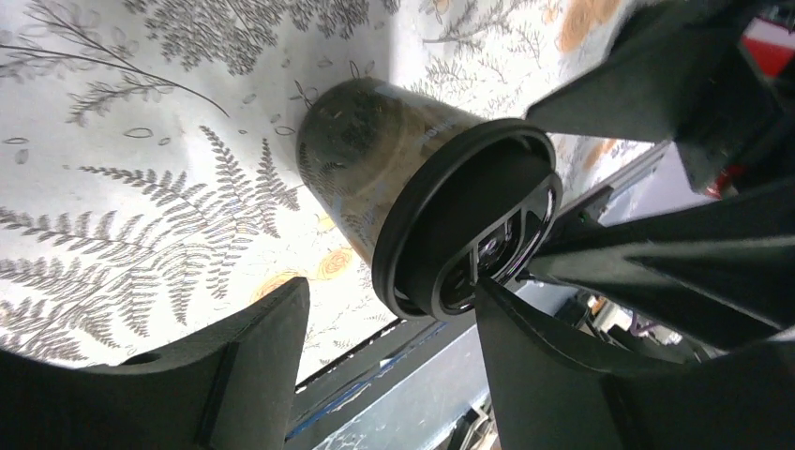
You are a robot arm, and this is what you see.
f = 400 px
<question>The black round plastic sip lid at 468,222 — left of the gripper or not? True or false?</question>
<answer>false</answer>
